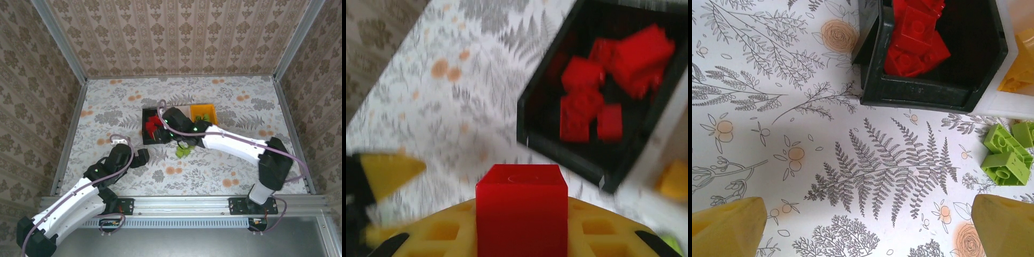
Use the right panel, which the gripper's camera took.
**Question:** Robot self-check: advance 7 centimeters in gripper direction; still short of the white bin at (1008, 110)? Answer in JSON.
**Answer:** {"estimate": true}

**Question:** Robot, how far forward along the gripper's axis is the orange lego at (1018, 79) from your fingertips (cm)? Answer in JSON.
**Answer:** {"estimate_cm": 17.9}

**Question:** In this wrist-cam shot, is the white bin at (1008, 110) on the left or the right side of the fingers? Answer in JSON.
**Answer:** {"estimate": "right"}

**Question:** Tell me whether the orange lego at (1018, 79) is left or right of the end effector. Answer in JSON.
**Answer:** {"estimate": "right"}

